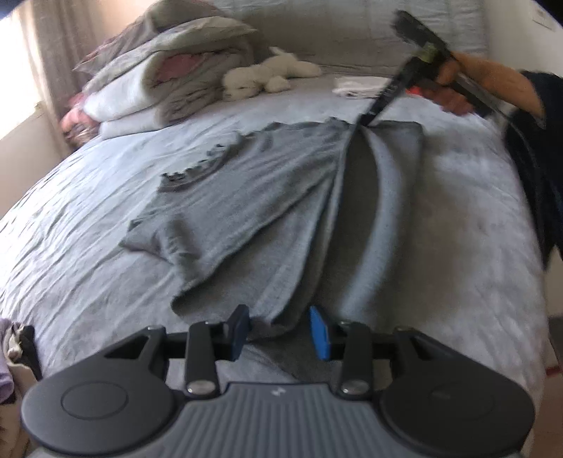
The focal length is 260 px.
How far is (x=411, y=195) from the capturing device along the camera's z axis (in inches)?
8.72

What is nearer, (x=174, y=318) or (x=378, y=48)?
(x=174, y=318)

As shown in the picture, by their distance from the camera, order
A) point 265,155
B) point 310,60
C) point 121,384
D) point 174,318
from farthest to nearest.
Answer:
point 310,60 → point 265,155 → point 174,318 → point 121,384

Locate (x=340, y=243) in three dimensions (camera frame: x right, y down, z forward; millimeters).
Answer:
(48, -4, 199)

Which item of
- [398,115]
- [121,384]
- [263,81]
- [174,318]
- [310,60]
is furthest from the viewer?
[310,60]

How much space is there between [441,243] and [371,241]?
0.059 m

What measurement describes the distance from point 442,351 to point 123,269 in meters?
0.270

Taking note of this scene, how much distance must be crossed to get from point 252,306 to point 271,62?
793mm

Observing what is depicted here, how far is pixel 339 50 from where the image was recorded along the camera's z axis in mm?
675

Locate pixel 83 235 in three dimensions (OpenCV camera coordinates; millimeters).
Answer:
(-292, -19, 316)

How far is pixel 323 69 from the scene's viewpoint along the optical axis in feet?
2.332

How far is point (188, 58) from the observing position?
0.612 metres

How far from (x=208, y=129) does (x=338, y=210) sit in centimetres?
42.2

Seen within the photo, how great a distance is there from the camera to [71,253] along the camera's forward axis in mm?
288

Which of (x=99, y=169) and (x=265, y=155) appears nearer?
(x=265, y=155)

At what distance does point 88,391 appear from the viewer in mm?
47

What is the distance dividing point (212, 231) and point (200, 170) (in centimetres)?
15.0

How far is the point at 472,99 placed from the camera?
0.754 ft

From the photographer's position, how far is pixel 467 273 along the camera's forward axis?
152mm

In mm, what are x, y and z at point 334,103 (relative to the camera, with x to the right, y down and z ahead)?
(122, -314, 500)

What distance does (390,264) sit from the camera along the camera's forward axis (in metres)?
0.166

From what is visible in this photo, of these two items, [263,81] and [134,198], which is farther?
[263,81]
